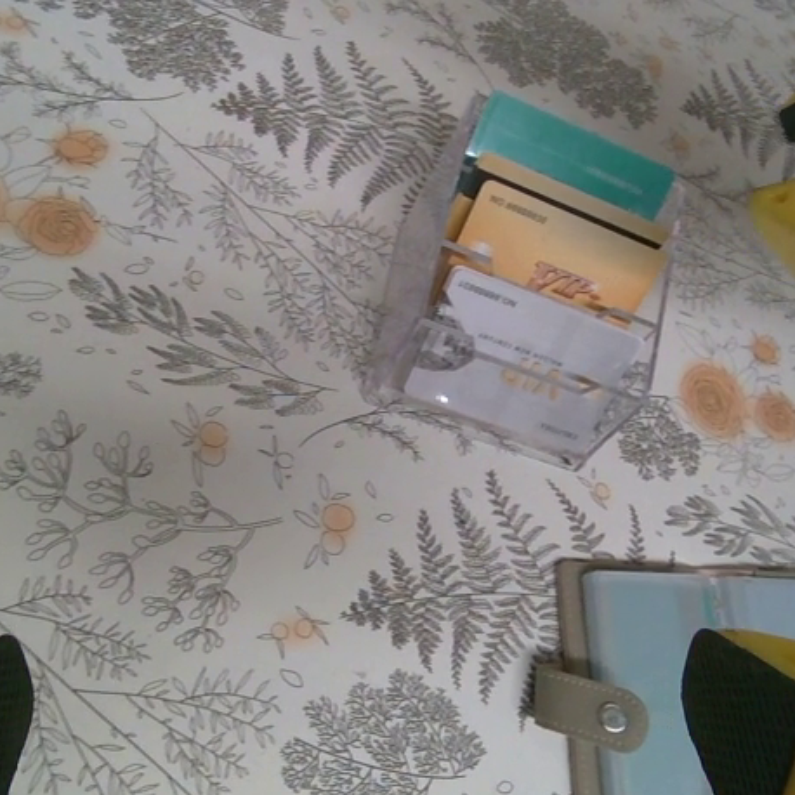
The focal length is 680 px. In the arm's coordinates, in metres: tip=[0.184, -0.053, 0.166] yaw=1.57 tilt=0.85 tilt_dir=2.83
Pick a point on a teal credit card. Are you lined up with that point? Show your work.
Teal credit card: pixel (516, 131)
Spot straight below the gripper: (207, 664)
Gap right in the image ≈ 0.104 m
Gap up in the image ≈ 0.200 m
Image right, in the arm's axes = (cos(yaw), sin(yaw)) = (cos(1.57), sin(1.57)) = (0.001, 1.000)
Image up, in the arm's axes = (-sin(yaw), cos(yaw)) = (-1.000, 0.001)
Move = gap right · image right + gap up · image up = 0.104 · (0.001, 1.000) + 0.200 · (-1.000, 0.001) = (-0.200, 0.104) m
New position = tip + move = (0.184, -0.053) + (-0.200, 0.104) = (-0.016, 0.051) m
Distance to move = √((-0.200)² + 0.104²) = 0.225 m
Lined up (within 0.02 m)? 0.225 ≥ 0.02, so no
